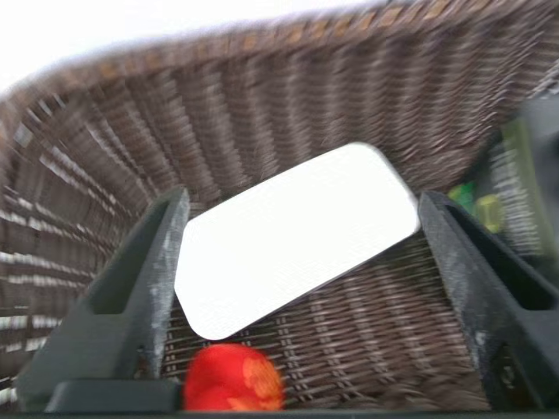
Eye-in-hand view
Input: From where this photo was taken, how far away is the point at column 414, row 279, in mm?
Output: 220mm
Input: Depth comparison between the point at column 343, row 127 and the point at column 13, row 103: which is farther?
Output: the point at column 343, row 127
Input: Does the point at column 401, row 158 or the point at column 336, row 117 sit farther from the camera?
Output: the point at column 401, row 158
Input: Where along the depth axis is the point at column 418, row 38, counting from the camera, in mm?
Output: 173mm
Input: Need depth of the point at column 399, row 78 from the camera. Measure in mm.
Output: 193mm
